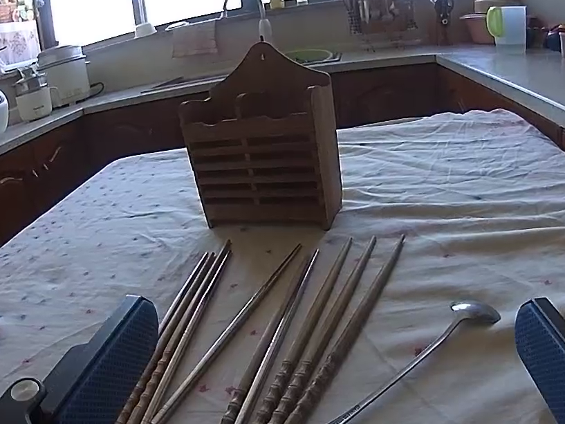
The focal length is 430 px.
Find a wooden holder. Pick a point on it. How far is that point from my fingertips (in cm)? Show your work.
Where the fingertips would meet: at (339, 293), depth ≈ 12.9 cm
Wooden holder: at (265, 161), depth ≈ 41.1 cm
Forward = object depth - fingertip depth = 41.1 - 12.9 = 28.2 cm
Right of the fingertips ≈ -6.9 cm
Down from the fingertips ≈ -5.0 cm
Distance = √(forward² + right² + down²) = √(28.2² + (-6.9)² + (-5.0)²) = 29.5 cm
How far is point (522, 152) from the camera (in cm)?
54.5
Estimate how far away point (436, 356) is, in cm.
23.6
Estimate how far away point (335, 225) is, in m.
0.425
